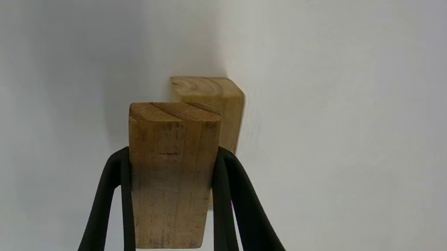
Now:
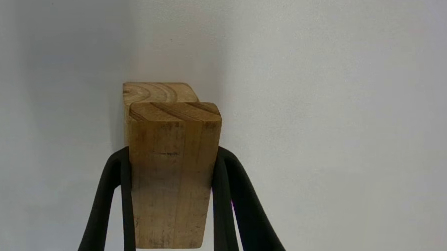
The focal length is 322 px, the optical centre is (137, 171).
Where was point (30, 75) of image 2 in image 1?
[83, 79]
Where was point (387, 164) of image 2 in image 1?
[426, 141]
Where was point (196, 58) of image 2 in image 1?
[233, 52]
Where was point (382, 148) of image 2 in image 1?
[419, 126]
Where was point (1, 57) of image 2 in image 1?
[58, 64]
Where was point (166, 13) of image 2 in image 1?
[205, 13]
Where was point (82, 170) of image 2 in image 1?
hidden
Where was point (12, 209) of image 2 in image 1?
[67, 202]
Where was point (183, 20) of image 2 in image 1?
[221, 18]
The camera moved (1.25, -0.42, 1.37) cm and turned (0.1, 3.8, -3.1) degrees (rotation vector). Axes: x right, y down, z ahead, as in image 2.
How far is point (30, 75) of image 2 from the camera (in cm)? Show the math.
Match in image 1: (83, 79)
Lens distortion: small
Corrected for the turn = (83, 79) rotated by (-0.1, -3.8, 3.1) degrees = (66, 75)
Shift in x = 66 - 30 = 36 px
Pixels from centre = 66 - 137 = -71 px
Depth = (focal length · move right - pixels from centre · move ahead) / shift = (322 · 1.25 - (-71) · 1.37) / 36 = (402.5 - (-97.27)) / 36 = 499.77 / 36 = 13.9 cm
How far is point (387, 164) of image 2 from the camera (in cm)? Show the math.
Match in image 1: (426, 141)
Lens distortion: small
Corrected for the turn = (426, 141) rotated by (-0.1, -3.8, 3.1) degrees = (391, 157)
Shift in y = 157 - 164 = -7 px, too small to triangulate
Depth ≈ 17.3 cm
